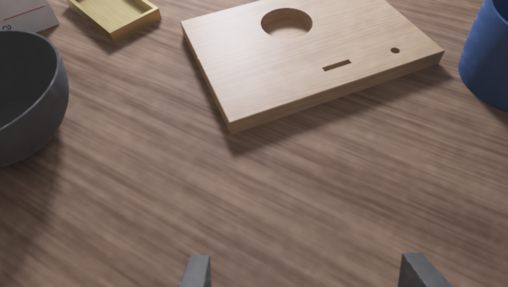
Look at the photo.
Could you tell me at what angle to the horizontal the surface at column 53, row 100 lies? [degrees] 84 degrees.
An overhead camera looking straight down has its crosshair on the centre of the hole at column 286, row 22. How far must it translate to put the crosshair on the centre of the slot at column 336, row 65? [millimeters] 64 mm.
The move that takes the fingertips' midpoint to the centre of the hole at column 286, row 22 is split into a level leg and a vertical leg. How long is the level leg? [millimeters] 207 mm.
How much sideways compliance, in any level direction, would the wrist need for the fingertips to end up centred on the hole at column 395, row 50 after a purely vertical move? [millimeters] 188 mm.
